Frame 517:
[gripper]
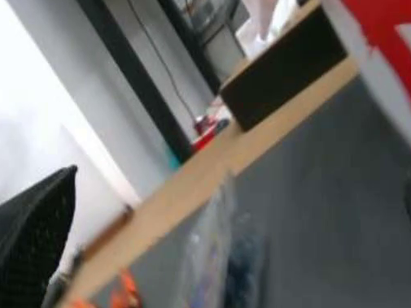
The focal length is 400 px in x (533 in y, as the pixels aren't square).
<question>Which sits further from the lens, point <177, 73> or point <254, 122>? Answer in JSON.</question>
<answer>{"result": "point <177, 73>"}</answer>
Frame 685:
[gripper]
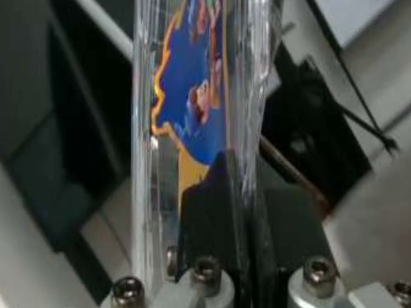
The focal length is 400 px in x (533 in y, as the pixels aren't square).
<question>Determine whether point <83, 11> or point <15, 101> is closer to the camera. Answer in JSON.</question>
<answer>{"result": "point <15, 101>"}</answer>
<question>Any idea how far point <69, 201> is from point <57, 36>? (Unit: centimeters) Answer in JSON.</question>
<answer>{"result_cm": 35.5}</answer>
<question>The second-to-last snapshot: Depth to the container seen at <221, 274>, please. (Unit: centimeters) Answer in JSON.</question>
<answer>{"result_cm": 41.0}</answer>
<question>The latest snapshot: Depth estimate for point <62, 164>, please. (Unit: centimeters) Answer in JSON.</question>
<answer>{"result_cm": 80.9}</answer>
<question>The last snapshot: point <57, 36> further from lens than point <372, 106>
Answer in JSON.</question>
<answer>{"result": false}</answer>
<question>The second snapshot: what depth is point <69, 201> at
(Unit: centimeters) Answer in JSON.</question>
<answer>{"result_cm": 78.3}</answer>
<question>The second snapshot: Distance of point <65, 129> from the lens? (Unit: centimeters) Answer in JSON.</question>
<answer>{"result_cm": 85.7}</answer>
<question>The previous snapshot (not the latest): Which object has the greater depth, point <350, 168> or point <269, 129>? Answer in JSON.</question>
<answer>{"result": "point <269, 129>"}</answer>
